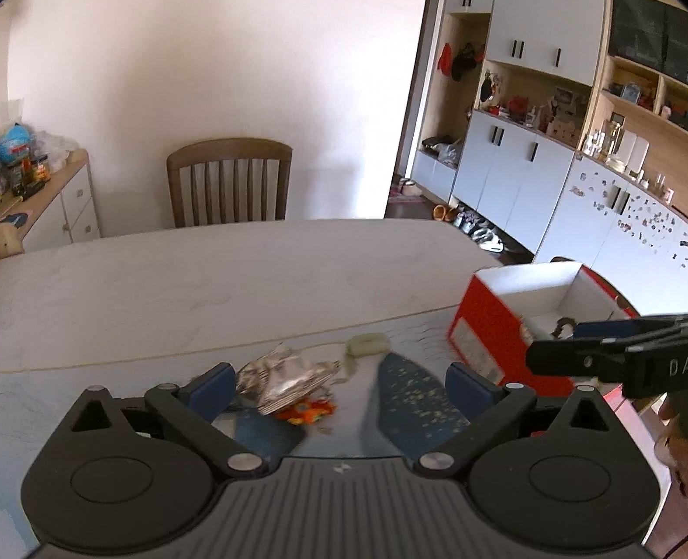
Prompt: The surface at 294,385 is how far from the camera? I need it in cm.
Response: 28.7 cm

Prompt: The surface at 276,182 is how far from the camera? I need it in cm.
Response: 118.4 cm

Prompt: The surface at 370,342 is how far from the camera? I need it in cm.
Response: 38.8 cm

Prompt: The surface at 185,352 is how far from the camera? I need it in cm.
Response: 34.7 cm

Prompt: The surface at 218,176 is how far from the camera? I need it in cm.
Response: 109.7 cm

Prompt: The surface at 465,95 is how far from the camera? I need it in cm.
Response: 262.5 cm

